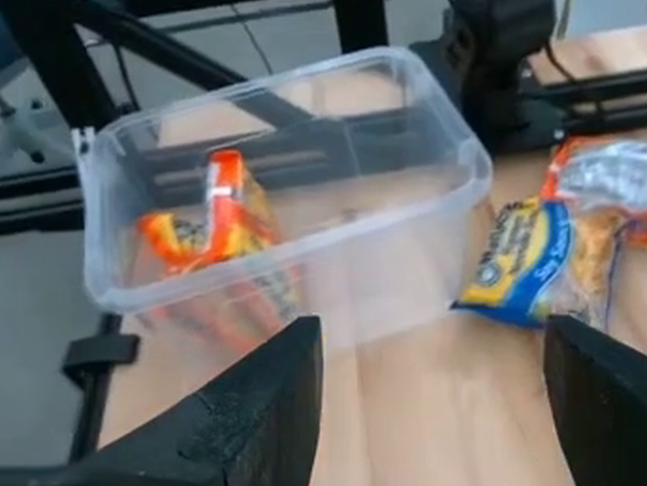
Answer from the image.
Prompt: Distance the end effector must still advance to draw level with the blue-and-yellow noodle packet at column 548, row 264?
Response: around 0.317 m

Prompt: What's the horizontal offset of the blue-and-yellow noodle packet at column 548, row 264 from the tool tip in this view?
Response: 0.111 m right

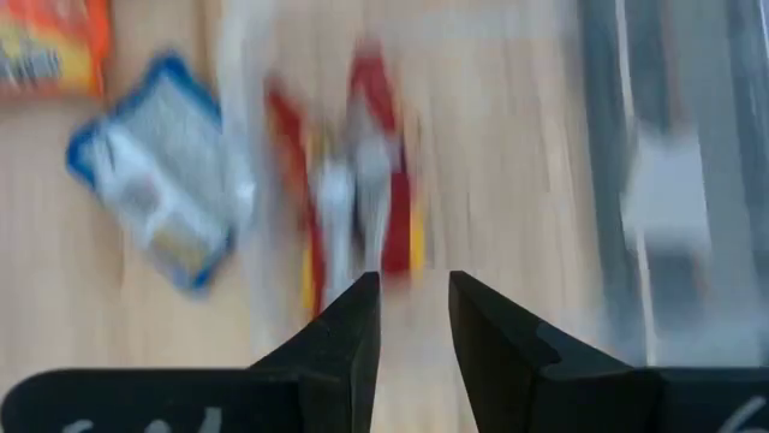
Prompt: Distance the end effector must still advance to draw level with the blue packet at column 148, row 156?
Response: around 0.193 m

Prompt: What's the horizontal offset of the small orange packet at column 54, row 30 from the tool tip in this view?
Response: 0.245 m left

